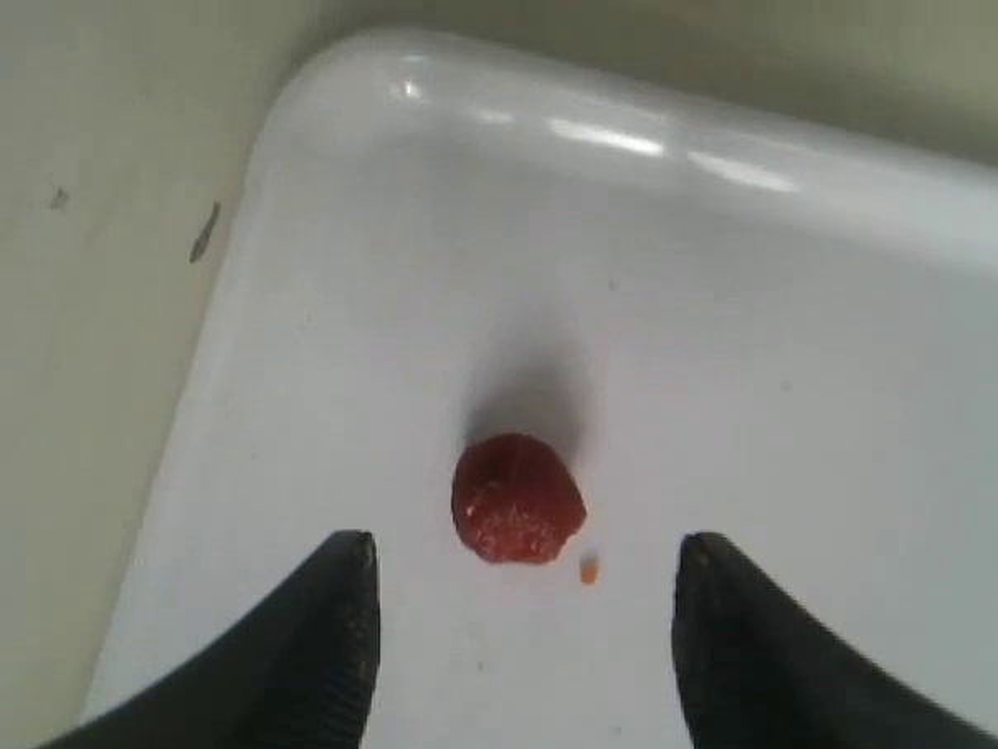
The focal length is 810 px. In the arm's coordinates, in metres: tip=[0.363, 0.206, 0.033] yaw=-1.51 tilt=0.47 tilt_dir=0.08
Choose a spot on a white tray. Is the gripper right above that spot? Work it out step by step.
White tray: pixel (777, 329)
Where the gripper would land: (520, 552)
Gap right in the picture ≈ 0.056 m
Gap up in the picture ≈ 0.047 m
Picture right, in the arm's axes = (cos(yaw), sin(yaw)) = (cos(-1.51), sin(-1.51)) = (0.061, -0.998)
Picture up, in the arm's axes = (-sin(yaw), cos(yaw)) = (0.998, 0.061)
Move = gap right · picture right + gap up · picture up = 0.056 · (0.061, -0.998) + 0.047 · (0.998, 0.061) = (0.050, -0.053) m
Goal = tip + move = (0.363, 0.206) + (0.050, -0.053) = (0.413, 0.153) m
Length of the move = √(0.050² + (-0.053)²) = 0.073 m
Lined up (within 0.02 m)? 0.073 ≥ 0.02, so no
